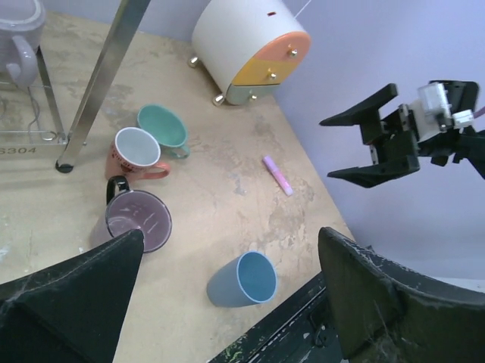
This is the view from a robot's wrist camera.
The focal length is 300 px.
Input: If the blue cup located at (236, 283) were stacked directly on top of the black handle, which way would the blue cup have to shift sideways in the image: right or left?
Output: Left.
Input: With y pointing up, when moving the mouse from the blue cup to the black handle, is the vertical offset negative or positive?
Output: Positive.
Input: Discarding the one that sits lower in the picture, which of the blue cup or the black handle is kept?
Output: The black handle.
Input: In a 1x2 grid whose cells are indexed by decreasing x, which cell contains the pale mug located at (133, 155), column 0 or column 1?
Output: Column 1.
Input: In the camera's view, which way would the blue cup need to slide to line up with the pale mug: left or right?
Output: Left.
